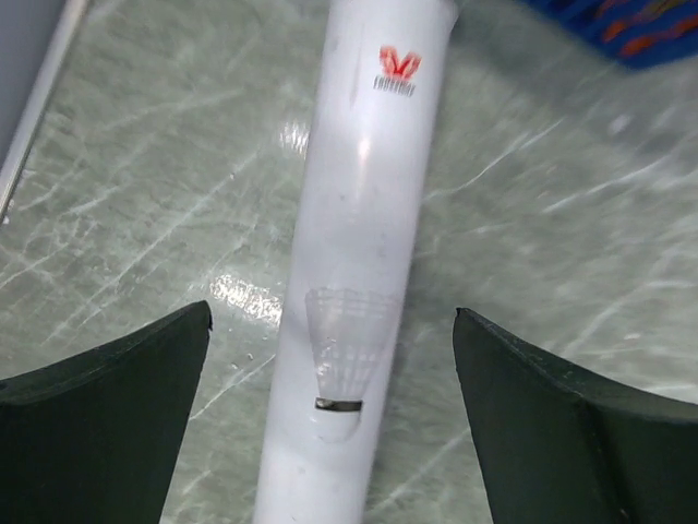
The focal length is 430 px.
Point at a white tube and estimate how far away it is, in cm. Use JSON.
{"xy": [384, 57], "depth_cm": 19.8}
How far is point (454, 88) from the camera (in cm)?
26.1
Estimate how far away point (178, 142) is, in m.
0.270
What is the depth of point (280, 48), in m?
0.261
